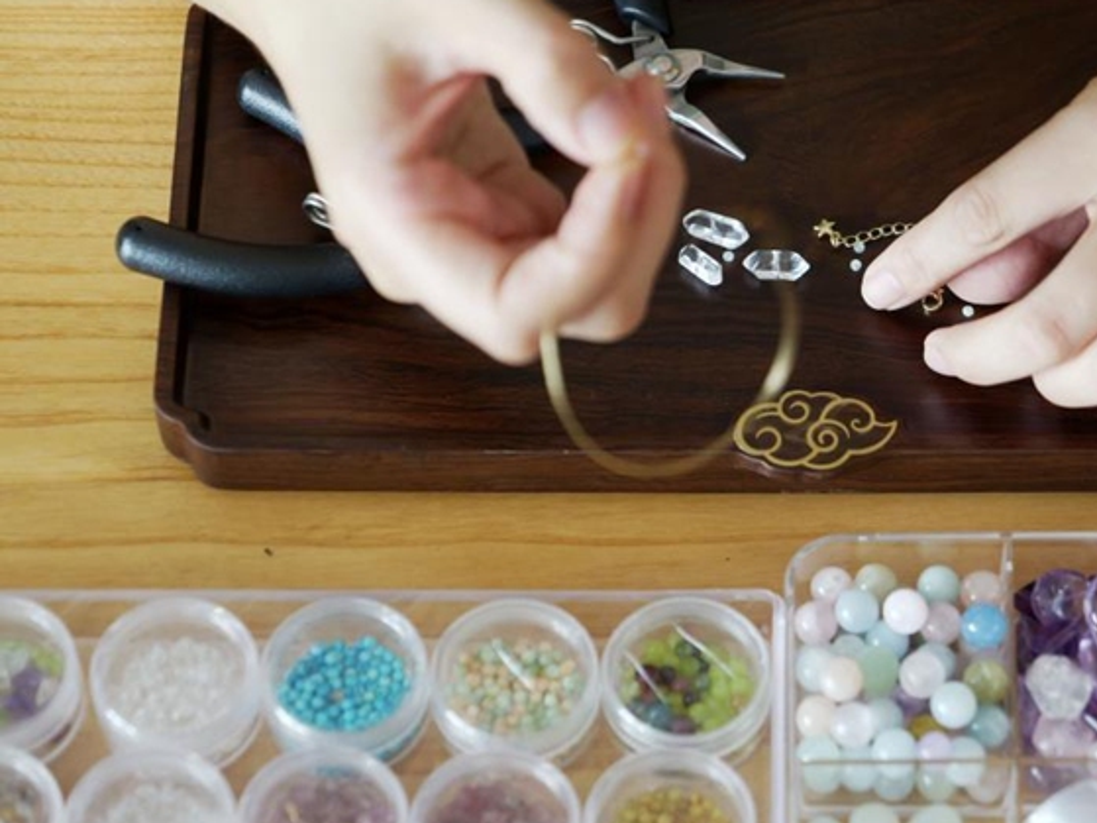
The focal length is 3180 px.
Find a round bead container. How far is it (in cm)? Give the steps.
Pixel: (177, 680)
Edge pixels: (93, 655), (260, 704)
Span in the image = √((260 − 93)² + (704 − 655)²) = 174 px
Physical span ≈ 3.9 cm
Depth = focal length × physical span / span in the image = 3180 × 3.9 / 174 = 71.3 cm
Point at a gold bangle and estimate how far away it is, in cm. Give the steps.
Pixel: (703, 452)
Edge pixels: (568, 433), (795, 364)
Span in the image = √((795 − 568)² + (433 − 364)²) = 237 px
Physical span ≈ 5.4 cm
Depth = focal length × physical span / span in the image = 3180 × 5.4 / 237 = 72.5 cm
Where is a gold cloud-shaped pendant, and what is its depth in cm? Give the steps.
Pixel: (811, 431)
Edge pixels: (736, 433), (897, 429)
Span in the image = √((897 − 736)² + (433 − 429)²) = 161 px
Physical span ≈ 3.7 cm
Depth = focal length × physical span / span in the image = 3180 × 3.7 / 161 = 73.1 cm
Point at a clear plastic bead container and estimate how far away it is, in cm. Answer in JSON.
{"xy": [678, 786], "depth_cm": 70.0}
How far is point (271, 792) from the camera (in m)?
0.69
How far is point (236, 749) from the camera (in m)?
0.70
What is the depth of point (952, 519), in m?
0.73
